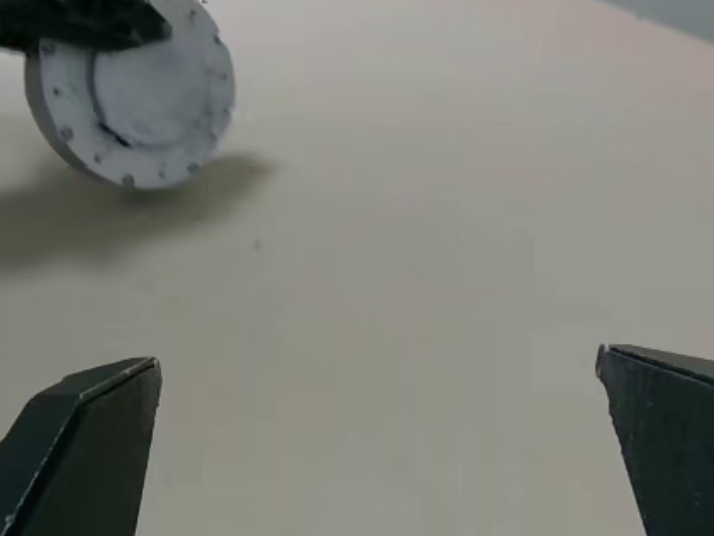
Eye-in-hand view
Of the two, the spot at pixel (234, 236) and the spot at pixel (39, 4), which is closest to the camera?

spot at pixel (39, 4)

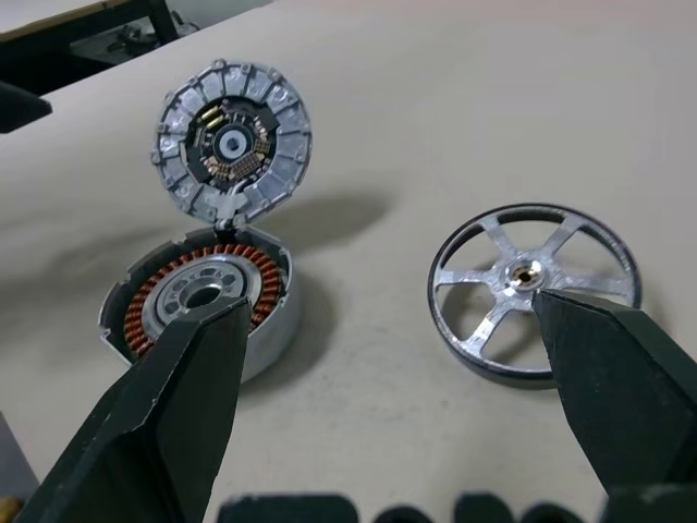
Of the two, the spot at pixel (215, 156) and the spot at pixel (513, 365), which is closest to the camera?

spot at pixel (513, 365)

